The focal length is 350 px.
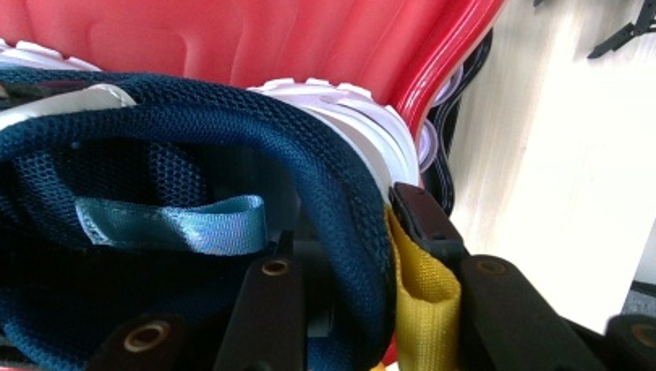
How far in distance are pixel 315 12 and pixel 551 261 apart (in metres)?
0.444

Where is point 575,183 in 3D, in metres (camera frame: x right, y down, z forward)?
(0.298, -0.002, 0.417)

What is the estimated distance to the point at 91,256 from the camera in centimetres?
10.2

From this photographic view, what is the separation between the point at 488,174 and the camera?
0.447 metres

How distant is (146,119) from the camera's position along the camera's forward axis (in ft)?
0.264

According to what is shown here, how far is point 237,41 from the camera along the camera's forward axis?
15.2cm

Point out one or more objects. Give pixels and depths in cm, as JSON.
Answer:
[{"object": "padded navy collar", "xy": [344, 196], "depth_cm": 8.0}]

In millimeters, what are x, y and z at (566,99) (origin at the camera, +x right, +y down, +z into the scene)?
(277, -100, 404)

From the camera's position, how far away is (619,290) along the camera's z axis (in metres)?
0.421

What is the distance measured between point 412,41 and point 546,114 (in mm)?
336

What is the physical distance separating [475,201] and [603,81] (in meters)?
0.192

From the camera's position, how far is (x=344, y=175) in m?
0.082

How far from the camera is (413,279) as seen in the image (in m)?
0.077

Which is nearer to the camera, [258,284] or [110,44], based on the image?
[258,284]

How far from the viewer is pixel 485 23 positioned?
15.1 centimetres

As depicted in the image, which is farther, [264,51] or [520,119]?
[520,119]

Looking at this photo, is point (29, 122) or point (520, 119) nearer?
point (29, 122)

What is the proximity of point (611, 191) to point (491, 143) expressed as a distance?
0.474 ft
